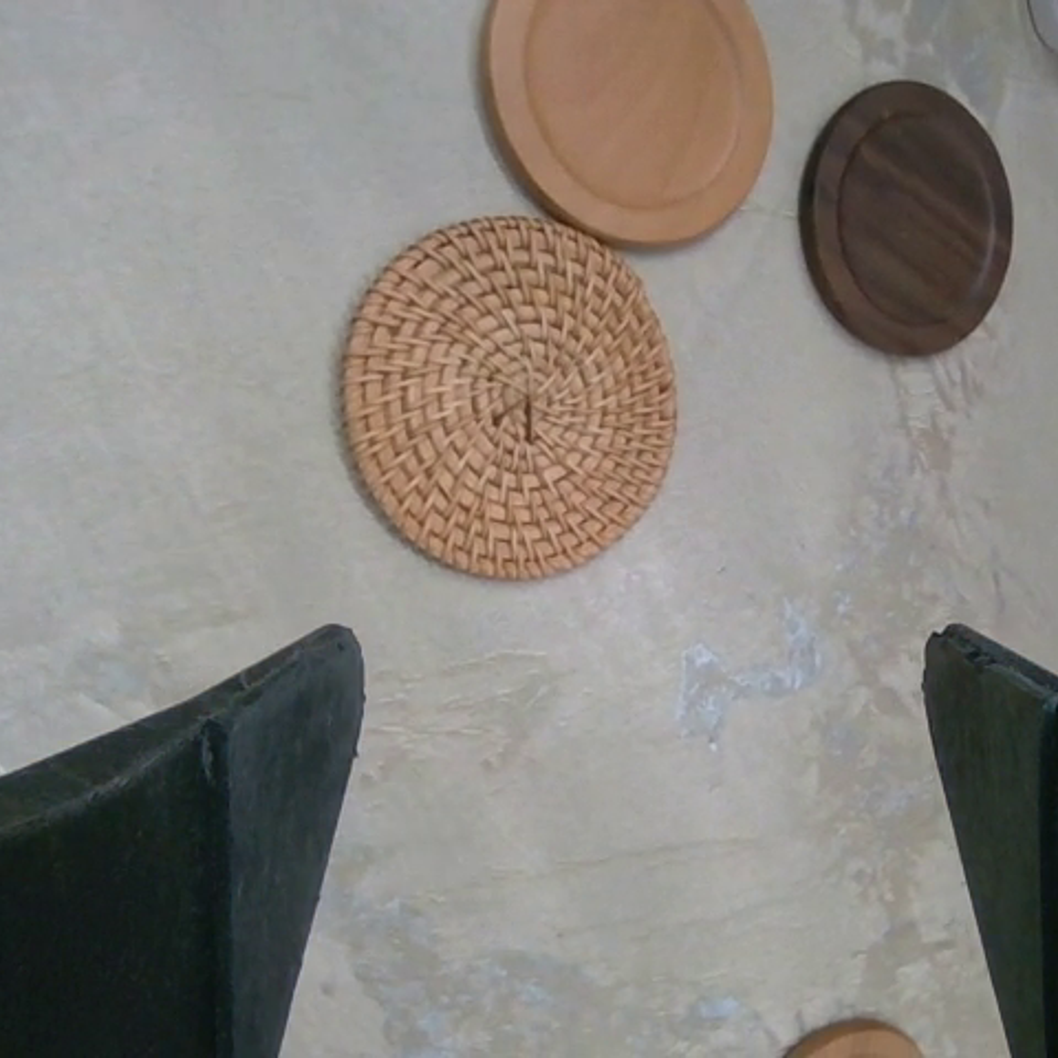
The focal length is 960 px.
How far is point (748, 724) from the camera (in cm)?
31.9
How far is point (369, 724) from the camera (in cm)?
26.1
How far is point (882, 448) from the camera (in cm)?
33.2
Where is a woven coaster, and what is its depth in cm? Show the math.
Location: (508, 369)
Opposite edges: (460, 226), (558, 569)
Apparent size = √((558 − 460)² + (569 − 226)²) = 357 px
True size ≈ 9.7 cm
Distance = focal length × true size / apparent size = 960 × 9.7 / 357 = 26.1 cm
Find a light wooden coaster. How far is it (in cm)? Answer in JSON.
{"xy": [624, 78], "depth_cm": 26.8}
